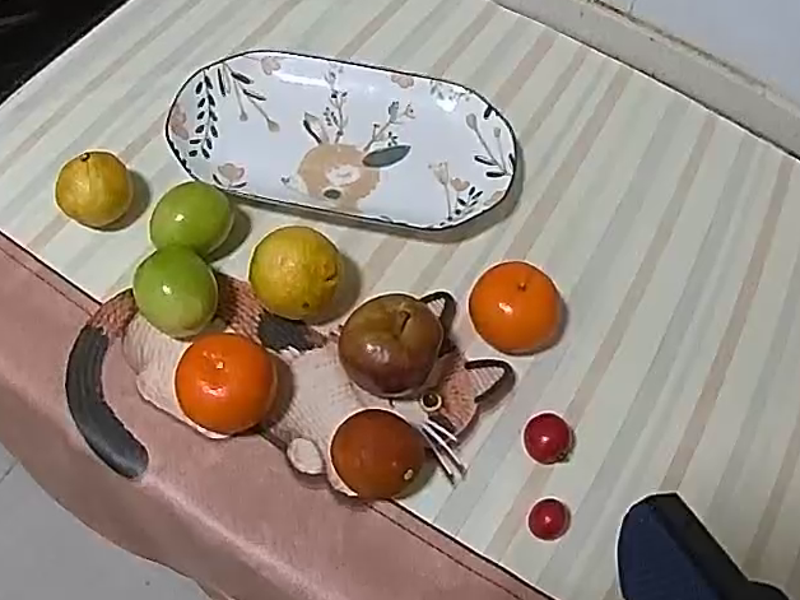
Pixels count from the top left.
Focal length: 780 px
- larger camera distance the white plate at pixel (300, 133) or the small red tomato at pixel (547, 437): white plate
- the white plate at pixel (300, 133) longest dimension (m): 0.282
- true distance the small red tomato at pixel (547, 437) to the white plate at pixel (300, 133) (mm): 313
